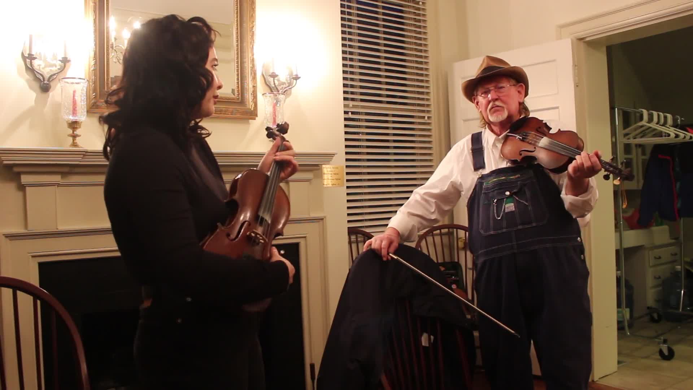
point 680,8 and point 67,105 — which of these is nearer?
point 67,105

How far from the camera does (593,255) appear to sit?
124 inches

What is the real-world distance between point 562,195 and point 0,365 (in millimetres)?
1804

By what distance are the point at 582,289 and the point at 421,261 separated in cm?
53

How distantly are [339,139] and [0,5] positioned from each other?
1645mm

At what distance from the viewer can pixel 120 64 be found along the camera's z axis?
2.40m

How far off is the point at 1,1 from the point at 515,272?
2243mm

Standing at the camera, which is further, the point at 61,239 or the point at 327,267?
the point at 327,267

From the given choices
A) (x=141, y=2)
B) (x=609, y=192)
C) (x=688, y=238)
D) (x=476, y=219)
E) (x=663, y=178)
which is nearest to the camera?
(x=476, y=219)

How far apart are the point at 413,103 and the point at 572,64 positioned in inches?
43.8

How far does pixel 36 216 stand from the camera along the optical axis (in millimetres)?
2141

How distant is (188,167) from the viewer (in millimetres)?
1064

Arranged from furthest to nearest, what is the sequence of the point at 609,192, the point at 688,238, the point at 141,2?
the point at 688,238
the point at 609,192
the point at 141,2

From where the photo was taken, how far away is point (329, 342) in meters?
1.56

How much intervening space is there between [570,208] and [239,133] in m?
1.62

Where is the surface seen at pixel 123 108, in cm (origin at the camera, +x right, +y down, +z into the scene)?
(-44, -17, 107)

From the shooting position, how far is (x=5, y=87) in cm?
217

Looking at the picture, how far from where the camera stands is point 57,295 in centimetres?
221

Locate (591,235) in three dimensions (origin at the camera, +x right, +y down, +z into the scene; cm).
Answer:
(143, 24, 315)

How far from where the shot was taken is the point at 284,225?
4.47 ft

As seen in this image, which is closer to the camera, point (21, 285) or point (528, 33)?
point (21, 285)

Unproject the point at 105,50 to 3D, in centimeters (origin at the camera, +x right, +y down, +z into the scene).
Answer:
(-105, -63, 236)

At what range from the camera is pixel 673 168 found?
177 inches
